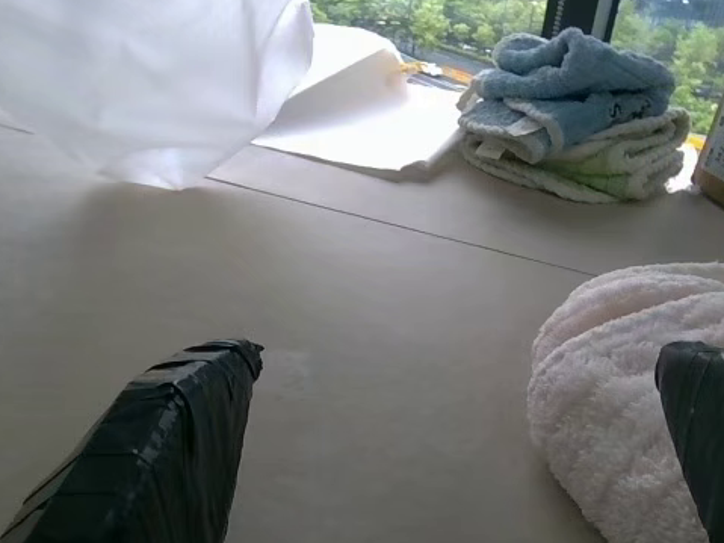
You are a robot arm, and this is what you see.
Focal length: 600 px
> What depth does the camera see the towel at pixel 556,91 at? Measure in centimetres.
Roughly 41.9 cm.
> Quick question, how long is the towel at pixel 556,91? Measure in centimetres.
I'd put the towel at pixel 556,91 at 13.0 cm.
